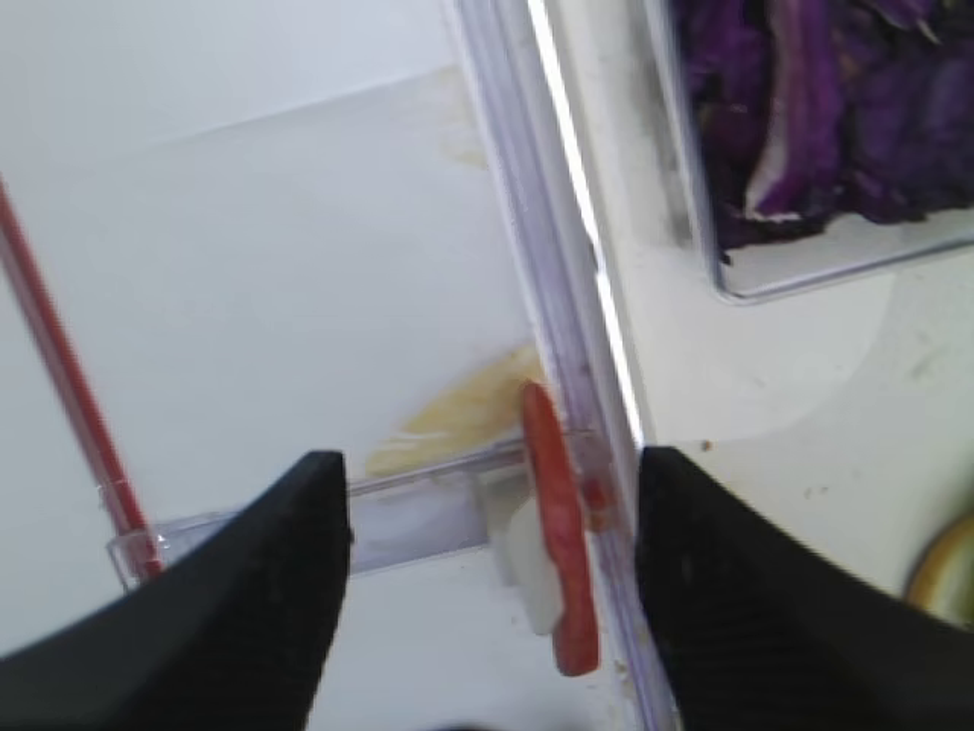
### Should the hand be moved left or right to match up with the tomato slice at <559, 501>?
right

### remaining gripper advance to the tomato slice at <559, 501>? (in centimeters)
8.5

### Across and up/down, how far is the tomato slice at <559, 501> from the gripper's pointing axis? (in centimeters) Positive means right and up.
2.1, -5.8

